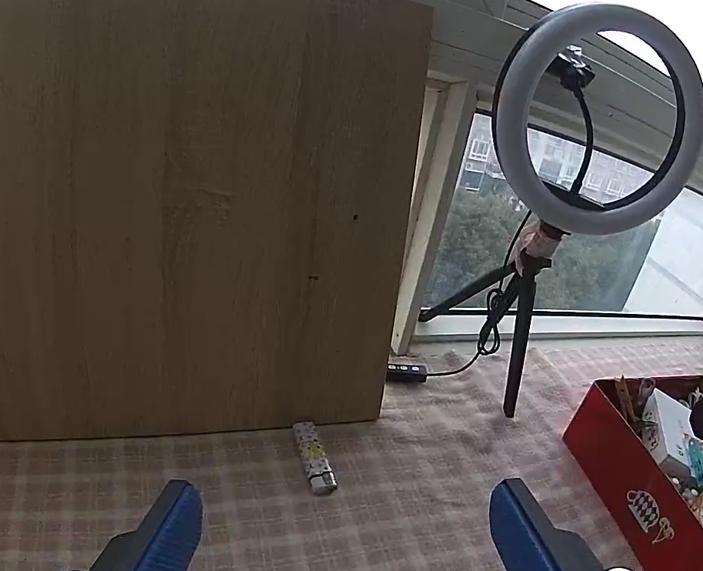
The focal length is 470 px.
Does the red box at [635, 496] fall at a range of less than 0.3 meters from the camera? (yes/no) no
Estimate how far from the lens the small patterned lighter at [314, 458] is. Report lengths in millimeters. 402 millimeters
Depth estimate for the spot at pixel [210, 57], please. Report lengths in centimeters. 32.4 centimeters
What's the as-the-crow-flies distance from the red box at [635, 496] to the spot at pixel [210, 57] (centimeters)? 54.3 centimeters
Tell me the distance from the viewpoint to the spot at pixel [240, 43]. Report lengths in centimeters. 32.8 centimeters
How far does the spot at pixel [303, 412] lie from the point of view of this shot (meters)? 0.444 meters
